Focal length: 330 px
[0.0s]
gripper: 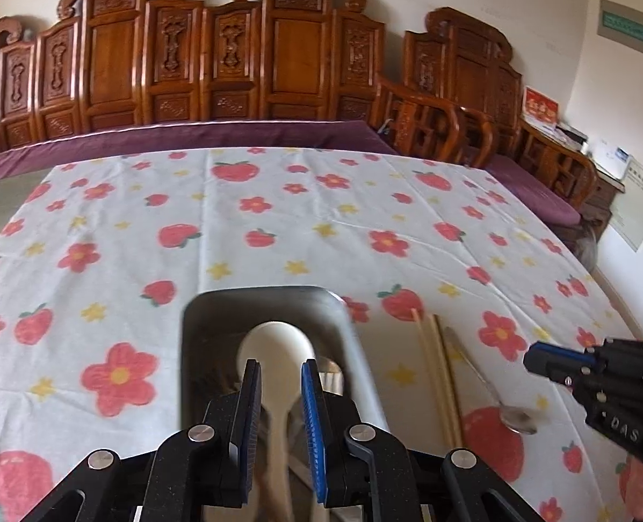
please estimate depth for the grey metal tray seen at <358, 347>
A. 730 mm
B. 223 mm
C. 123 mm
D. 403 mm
B. 223 mm
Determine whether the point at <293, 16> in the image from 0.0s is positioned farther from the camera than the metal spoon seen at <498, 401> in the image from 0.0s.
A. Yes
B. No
A. Yes
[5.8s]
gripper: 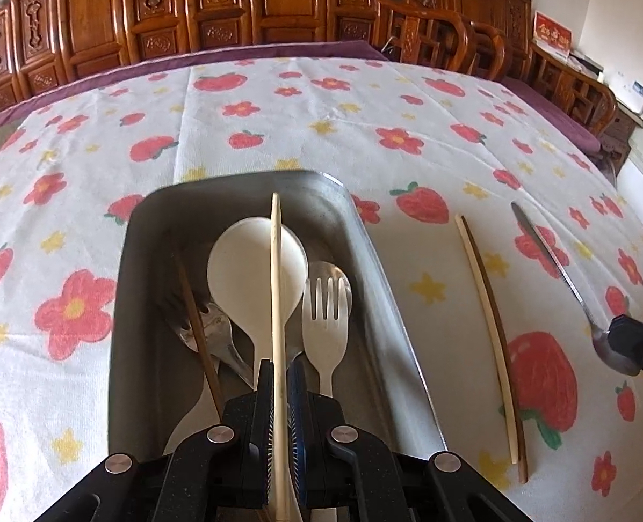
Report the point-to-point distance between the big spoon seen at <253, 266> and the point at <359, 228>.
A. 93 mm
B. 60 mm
B. 60 mm
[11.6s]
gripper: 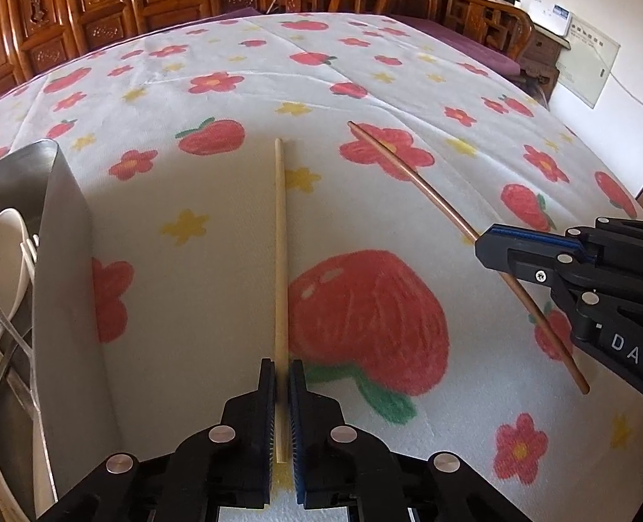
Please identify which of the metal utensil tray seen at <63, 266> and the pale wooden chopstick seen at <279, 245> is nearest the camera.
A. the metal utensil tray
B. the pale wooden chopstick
A. the metal utensil tray
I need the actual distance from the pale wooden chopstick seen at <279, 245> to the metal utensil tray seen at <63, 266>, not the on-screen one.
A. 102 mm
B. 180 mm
A. 102 mm
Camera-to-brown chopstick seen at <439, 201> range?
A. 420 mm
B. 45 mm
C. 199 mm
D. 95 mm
C. 199 mm
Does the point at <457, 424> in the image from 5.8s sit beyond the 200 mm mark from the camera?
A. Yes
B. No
B. No
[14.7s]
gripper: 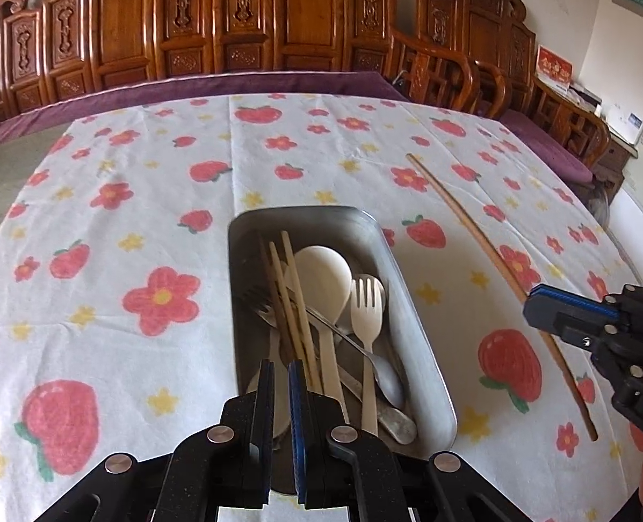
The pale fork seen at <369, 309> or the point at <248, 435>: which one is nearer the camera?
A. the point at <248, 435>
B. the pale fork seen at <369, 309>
A. the point at <248, 435>
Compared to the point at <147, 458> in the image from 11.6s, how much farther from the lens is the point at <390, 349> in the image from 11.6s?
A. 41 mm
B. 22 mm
A. 41 mm
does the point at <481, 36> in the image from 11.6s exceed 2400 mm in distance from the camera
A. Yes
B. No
B. No
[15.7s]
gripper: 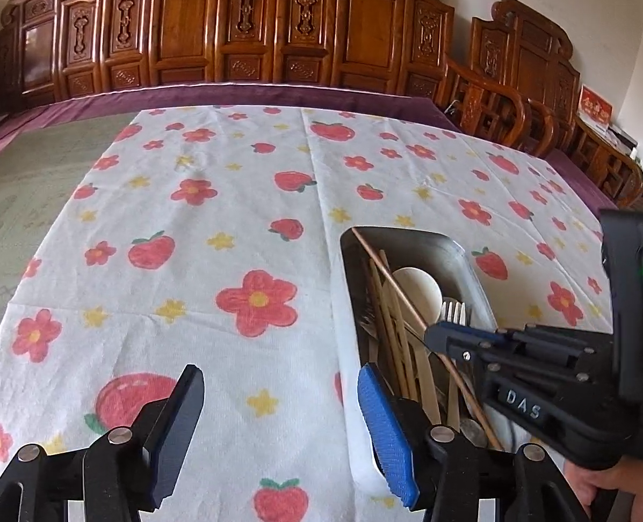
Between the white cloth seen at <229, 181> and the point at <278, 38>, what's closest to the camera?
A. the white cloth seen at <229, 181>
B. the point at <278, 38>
A. the white cloth seen at <229, 181>
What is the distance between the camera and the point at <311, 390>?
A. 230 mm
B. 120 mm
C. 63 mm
A. 230 mm
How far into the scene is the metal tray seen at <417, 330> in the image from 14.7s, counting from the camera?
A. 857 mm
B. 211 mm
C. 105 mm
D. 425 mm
B. 211 mm
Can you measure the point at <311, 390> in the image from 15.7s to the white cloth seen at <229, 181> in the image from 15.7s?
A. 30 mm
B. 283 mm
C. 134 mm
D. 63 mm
B. 283 mm
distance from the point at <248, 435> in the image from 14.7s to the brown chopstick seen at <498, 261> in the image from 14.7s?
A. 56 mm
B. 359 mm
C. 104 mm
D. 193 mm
B. 359 mm
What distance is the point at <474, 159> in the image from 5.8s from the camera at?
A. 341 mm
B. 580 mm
A. 341 mm
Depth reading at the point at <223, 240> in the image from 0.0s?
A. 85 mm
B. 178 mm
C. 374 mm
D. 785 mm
C. 374 mm
